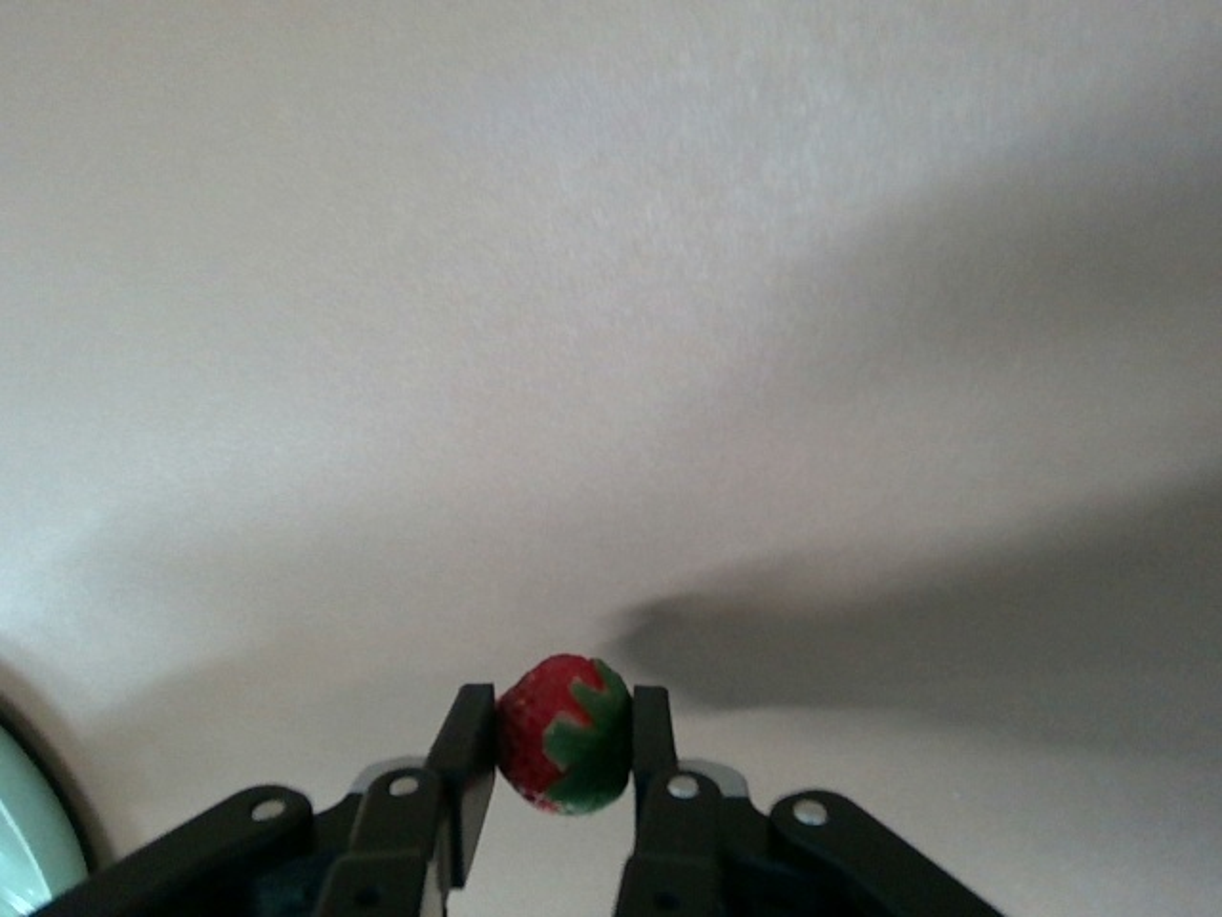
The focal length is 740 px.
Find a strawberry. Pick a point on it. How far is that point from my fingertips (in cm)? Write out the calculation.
Where the fingertips would meet: at (567, 730), depth ≈ 16.4 cm
Strawberry: at (566, 717), depth ≈ 14.4 cm
Forward = object depth − fingertip depth = 14.4 − 16.4 = -2.0 cm
Right of the fingertips ≈ 0.1 cm
Down from the fingertips ≈ -1.0 cm
Straight-line distance = √(forward² + right² + down²) = √((-2.0)² + 0.1² + (-1.0)²) = 2.2 cm
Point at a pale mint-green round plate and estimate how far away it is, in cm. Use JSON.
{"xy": [41, 849], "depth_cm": 33.0}
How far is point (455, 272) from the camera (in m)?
0.181
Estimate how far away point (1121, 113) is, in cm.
11.9
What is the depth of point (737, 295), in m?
0.154
